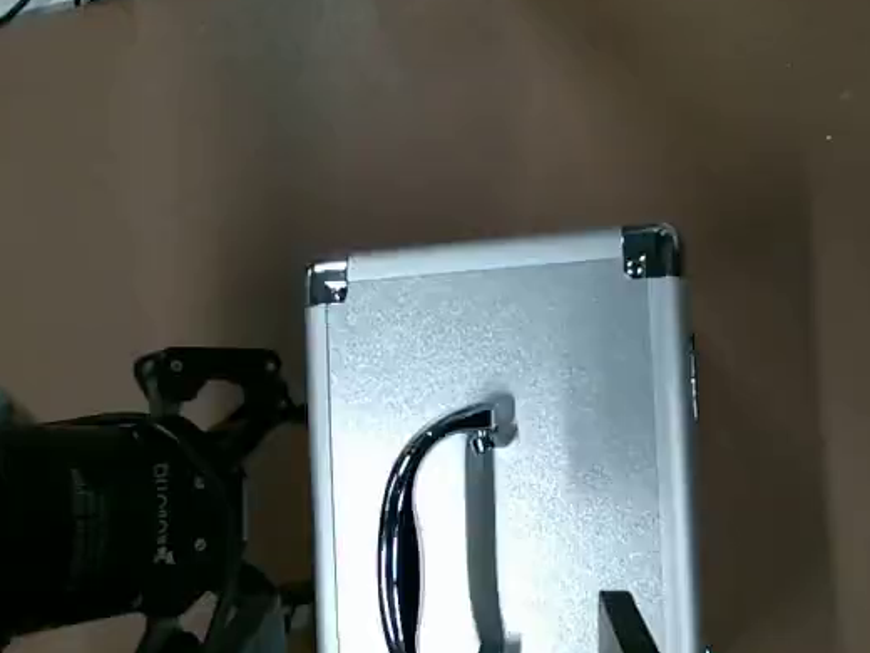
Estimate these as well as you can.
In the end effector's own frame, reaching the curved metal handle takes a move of 10mm right, 27mm up and 95mm forward.
